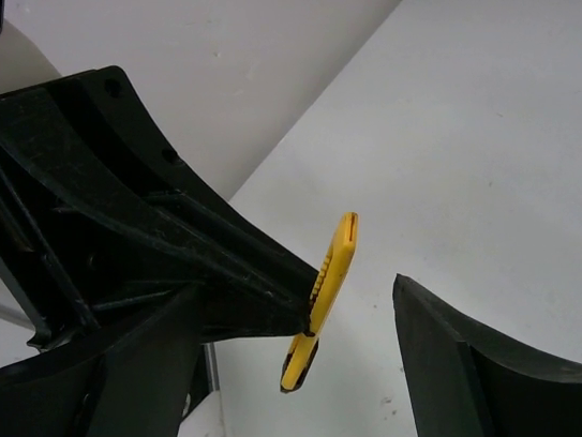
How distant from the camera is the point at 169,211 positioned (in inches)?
6.35

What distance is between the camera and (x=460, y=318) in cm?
9.9

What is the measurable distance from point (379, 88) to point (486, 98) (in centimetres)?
20.3

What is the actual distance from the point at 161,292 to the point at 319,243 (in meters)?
0.36

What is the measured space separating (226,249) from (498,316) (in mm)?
218

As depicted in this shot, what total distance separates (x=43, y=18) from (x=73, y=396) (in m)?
0.74

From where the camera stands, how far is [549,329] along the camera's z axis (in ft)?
0.84

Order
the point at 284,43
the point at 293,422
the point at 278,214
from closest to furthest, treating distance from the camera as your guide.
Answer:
the point at 293,422 < the point at 278,214 < the point at 284,43

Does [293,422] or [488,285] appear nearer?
[488,285]

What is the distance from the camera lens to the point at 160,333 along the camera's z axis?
10.7 cm

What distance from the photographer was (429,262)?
14.16 inches

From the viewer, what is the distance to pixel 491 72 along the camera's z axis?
43.4 centimetres

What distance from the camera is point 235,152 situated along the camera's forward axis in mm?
801

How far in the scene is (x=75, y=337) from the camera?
0.17m

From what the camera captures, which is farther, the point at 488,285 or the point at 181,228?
the point at 488,285

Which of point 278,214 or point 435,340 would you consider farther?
point 278,214

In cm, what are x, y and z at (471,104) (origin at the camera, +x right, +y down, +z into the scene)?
(18.7, -11.8, 43.2)

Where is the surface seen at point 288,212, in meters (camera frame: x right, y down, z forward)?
(-0.003, -0.008, 0.601)

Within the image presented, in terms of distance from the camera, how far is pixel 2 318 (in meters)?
0.72

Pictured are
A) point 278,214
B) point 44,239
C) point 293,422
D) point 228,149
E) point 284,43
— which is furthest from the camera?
point 228,149

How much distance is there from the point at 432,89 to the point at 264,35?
344mm

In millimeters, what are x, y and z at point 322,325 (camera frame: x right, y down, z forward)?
(11, 38, 151)

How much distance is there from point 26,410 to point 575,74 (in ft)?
1.41
